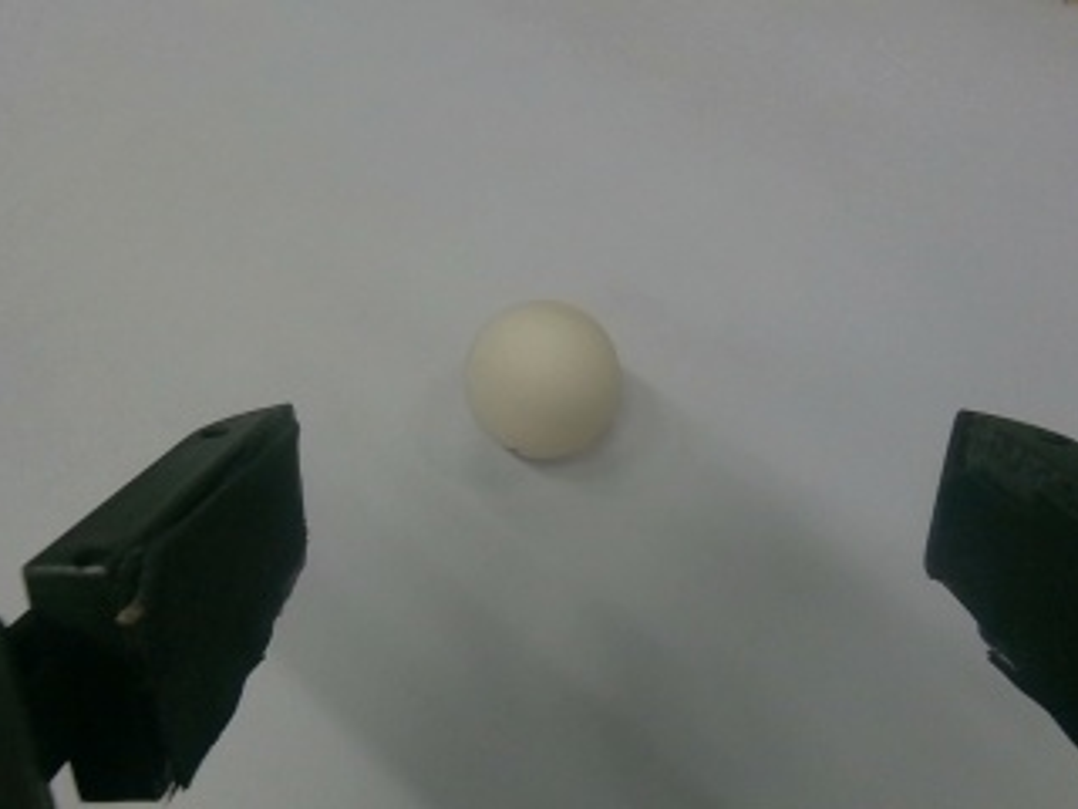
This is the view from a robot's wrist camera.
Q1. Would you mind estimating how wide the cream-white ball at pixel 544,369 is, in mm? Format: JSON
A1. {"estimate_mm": 38}

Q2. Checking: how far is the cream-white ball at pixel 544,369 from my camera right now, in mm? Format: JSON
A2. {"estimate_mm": 175}

